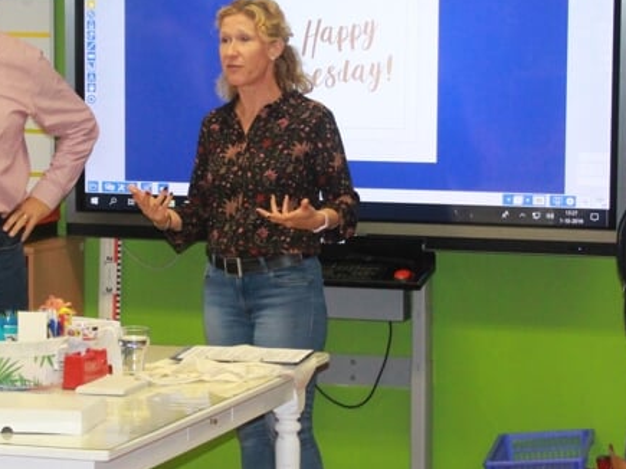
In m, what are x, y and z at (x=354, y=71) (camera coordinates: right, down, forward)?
(0.13, -0.51, 5.15)

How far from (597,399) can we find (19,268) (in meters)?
1.92

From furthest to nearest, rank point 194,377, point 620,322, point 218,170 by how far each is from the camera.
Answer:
point 620,322 → point 218,170 → point 194,377

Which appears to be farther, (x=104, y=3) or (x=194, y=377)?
(x=104, y=3)

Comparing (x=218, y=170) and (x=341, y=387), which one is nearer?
(x=218, y=170)

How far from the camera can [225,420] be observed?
340 cm

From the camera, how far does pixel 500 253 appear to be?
5275mm

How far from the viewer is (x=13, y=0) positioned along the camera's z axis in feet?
18.1

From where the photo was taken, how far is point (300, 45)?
17.0ft

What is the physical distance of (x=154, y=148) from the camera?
17.2ft

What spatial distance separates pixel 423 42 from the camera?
509 centimetres

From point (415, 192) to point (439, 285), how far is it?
391mm

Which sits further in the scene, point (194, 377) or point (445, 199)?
point (445, 199)

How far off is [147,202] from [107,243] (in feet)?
4.68

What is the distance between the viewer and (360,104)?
16.9ft

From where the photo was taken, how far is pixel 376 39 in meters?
5.12

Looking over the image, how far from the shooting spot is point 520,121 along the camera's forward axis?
5.01 m

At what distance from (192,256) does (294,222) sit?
4.93ft

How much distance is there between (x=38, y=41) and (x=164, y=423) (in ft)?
8.87

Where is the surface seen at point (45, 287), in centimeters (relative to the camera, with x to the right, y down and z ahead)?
(-87, 17, 531)

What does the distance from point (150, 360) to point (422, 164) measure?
1592 millimetres

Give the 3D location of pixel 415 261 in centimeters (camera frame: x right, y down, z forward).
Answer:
(32, 8, 507)

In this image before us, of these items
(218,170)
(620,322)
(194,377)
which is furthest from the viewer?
(620,322)
